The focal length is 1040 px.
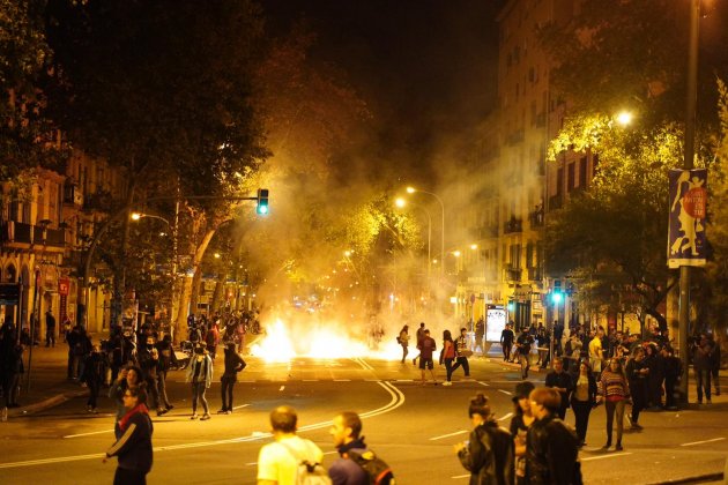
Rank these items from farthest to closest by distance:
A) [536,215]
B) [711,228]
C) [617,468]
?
[536,215]
[711,228]
[617,468]

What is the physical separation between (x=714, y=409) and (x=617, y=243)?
39.1 ft

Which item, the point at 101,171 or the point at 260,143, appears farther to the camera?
the point at 101,171

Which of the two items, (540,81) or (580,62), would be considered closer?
(580,62)

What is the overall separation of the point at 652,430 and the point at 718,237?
7157 millimetres

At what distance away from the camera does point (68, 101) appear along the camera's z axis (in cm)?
2805

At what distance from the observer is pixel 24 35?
17.0 meters

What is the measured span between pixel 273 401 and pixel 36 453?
386 inches

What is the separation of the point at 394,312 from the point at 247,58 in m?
43.5

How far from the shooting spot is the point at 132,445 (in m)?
9.23

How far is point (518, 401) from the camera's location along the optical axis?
9.70 m

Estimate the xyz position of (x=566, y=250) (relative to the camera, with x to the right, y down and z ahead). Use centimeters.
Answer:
(779, 29, 4009)

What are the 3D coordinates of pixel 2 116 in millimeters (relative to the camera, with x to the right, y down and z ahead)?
(-6325, -2216, 18281)

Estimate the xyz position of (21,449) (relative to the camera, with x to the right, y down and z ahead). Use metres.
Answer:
(-5.37, 3.25, 16.36)

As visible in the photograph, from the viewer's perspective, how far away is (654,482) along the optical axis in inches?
544

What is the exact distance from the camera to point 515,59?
78000 mm

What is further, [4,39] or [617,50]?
[617,50]

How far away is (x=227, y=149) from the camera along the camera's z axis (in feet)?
101

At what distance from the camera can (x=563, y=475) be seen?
8.34 meters

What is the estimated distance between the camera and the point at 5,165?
64.1ft

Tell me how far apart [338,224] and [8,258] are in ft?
64.9

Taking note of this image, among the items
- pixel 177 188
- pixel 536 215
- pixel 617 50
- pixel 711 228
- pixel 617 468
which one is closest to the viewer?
pixel 617 468

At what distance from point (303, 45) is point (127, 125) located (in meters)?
19.4
